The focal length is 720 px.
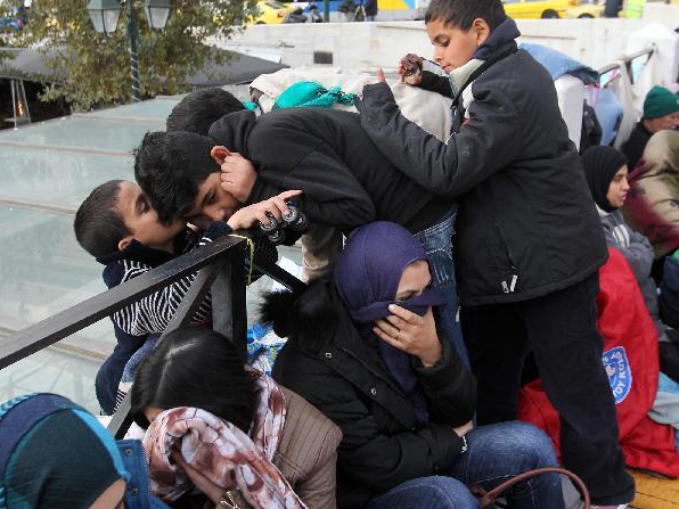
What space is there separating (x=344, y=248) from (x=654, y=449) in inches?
67.4

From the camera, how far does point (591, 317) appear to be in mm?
2237

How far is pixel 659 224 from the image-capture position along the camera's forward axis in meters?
4.20

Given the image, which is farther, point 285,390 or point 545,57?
point 545,57

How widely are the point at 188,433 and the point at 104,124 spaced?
5711 millimetres

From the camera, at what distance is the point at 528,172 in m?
2.09

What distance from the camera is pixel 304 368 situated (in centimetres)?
194

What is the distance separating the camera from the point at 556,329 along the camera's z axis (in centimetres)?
222

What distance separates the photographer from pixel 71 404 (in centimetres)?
120

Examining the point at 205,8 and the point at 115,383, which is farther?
the point at 205,8

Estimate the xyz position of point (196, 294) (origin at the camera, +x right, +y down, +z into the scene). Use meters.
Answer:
(-0.36, 0.10, 1.85)

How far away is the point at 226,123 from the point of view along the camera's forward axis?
2.06 metres

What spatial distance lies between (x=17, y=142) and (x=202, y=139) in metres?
4.89

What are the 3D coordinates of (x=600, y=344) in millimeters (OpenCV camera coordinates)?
(835, 287, 2300)

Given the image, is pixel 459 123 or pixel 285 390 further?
pixel 459 123

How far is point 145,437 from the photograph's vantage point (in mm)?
1557

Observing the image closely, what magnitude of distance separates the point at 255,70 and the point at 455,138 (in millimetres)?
13513

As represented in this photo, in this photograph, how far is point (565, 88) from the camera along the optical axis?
11.4 feet

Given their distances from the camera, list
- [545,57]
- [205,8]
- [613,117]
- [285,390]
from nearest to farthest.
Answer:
1. [285,390]
2. [545,57]
3. [613,117]
4. [205,8]

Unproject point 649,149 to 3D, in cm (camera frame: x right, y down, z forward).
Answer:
(195, -66, 448)

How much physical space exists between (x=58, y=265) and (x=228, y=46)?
50.0ft

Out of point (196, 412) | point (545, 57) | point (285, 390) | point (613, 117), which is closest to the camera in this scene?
point (196, 412)

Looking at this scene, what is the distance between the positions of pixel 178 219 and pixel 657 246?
3166mm
